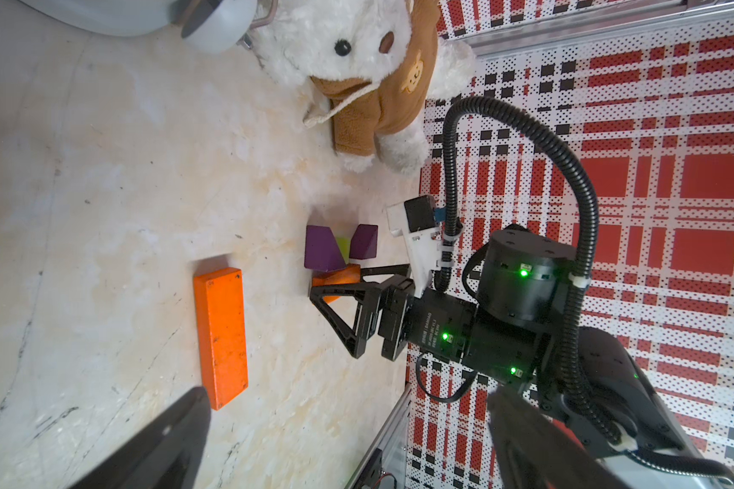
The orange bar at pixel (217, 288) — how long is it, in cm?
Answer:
Approximately 9.1 centimetres.
